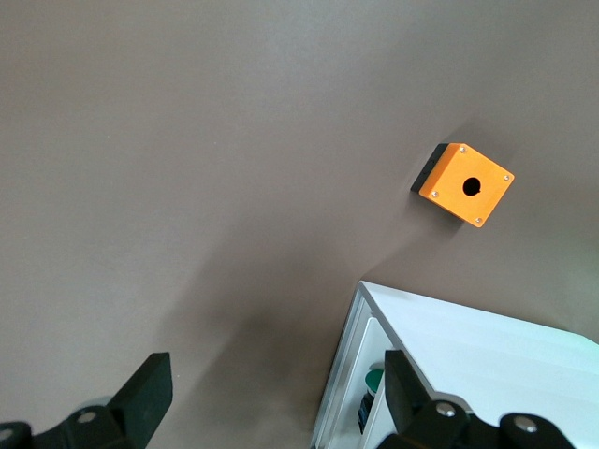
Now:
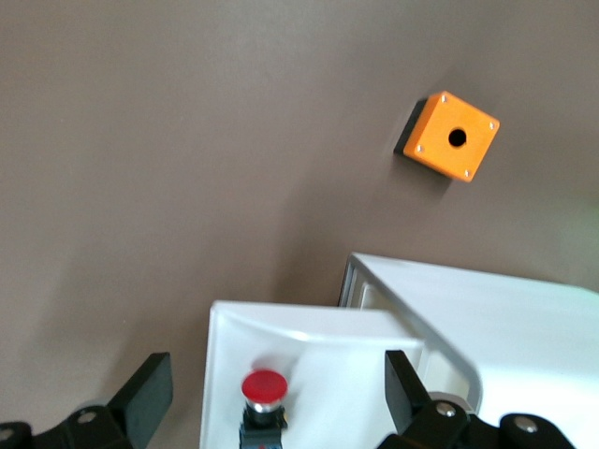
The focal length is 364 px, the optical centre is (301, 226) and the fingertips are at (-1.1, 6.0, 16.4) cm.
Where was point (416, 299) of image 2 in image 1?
[413, 340]
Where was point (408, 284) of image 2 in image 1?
[409, 321]
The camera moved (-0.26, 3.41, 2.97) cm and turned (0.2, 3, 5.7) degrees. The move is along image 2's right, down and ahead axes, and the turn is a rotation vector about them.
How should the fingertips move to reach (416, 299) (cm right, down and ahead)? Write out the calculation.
Same point in image 1: (413, 340)
Lens distortion: small
With the camera's turn undone = (413, 340) rotated by (-0.2, -3, -5.7) degrees = (403, 329)
Parallax in y = 329 − 299 = 30 px
Pixels from centre = 329 − 226 = 103 px
Depth = (focal length × move down − pixels from centre × move ahead) ÷ parallax = (364 × 3.41 − 103 × 2.97) ÷ 30 = (1241.24 − 305.91) ÷ 30 = 935.33 ÷ 30 = 31.2 cm
Right of the camera ≈ 9.8 cm
Down from the camera ≈ 6.4 cm
From the fingertips = (right, down, depth) − fingertips = (9.8, 6.4, 31.2) − (-1.1, 6.0, 16.4) = (10.9, 0.4, 14.8) cm
Between the fingers? no
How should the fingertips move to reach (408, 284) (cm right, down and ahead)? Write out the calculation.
Same point in image 1: (409, 321)
Lens distortion: small
With the camera's turn undone = (409, 321) rotated by (-0.2, -3, -5.7) degrees = (397, 311)
Parallax in y = 311 − 284 = 27 px
Pixels from centre = 311 − 226 = 85 px
Depth = (focal length × move down − pixels from centre × move ahead) ÷ parallax = (364 × 3.41 − 85 × 2.97) ÷ 27 = (1241.24 − 252.45) ÷ 27 = 988.79 ÷ 27 = 36.6 cm
Right of the camera ≈ 10.8 cm
Down from the camera ≈ 6.0 cm
From the fingertips = (right, down, depth) − fingertips = (10.8, 6.0, 36.6) − (-1.1, 6.0, 16.4) = (11.9, 0.0, 20.2) cm
Between the fingers? no
